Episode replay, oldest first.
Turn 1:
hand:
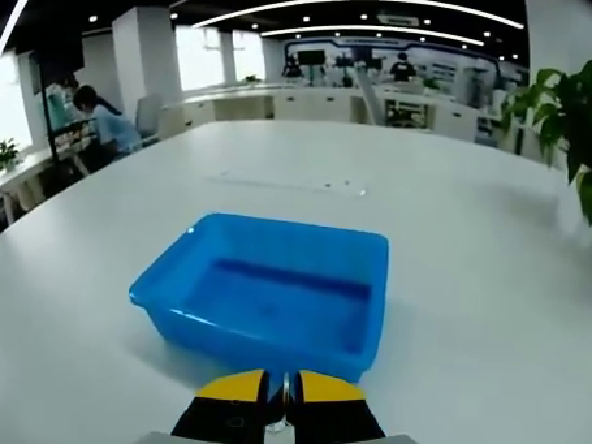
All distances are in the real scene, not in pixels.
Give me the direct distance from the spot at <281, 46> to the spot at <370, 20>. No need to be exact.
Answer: roughly 1.98 m
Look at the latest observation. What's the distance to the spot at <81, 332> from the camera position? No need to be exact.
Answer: roughly 0.18 m
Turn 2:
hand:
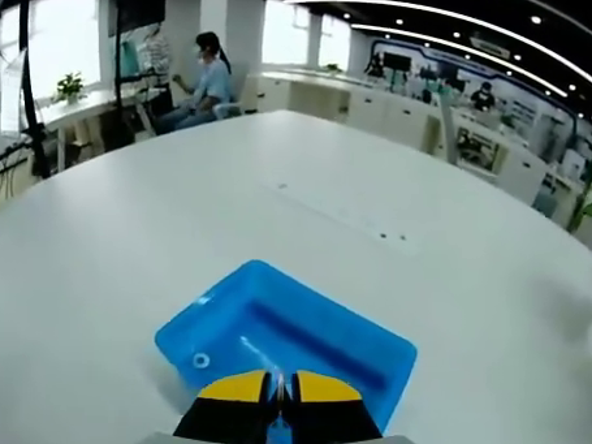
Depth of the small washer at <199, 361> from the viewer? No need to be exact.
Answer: roughly 0.21 m
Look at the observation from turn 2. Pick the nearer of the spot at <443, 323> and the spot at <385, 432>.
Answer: the spot at <385, 432>
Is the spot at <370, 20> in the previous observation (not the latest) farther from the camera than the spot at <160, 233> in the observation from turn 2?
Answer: yes
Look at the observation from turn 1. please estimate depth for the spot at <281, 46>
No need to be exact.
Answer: roughly 5.10 m
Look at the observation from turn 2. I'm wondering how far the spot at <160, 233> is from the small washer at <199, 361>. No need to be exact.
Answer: roughly 0.20 m
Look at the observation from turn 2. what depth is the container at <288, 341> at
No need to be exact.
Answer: roughly 0.24 m
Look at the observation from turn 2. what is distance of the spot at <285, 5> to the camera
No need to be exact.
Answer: roughly 4.17 m
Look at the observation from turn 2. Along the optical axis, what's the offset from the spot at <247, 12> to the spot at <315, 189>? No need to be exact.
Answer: roughly -2.64 m
